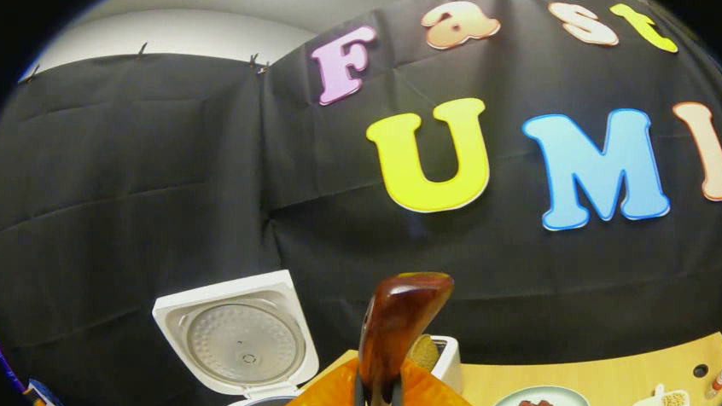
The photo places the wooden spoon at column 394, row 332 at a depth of 8.2 centimetres.
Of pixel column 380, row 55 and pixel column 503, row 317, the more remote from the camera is pixel column 380, row 55.
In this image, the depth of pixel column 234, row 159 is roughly 107.9 centimetres.
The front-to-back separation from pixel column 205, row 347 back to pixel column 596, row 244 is 12.8 centimetres.
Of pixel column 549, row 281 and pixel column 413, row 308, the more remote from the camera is pixel column 549, row 281.
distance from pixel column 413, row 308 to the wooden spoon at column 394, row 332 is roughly 1.3 centimetres
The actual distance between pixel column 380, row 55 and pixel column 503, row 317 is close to 94.7 centimetres.
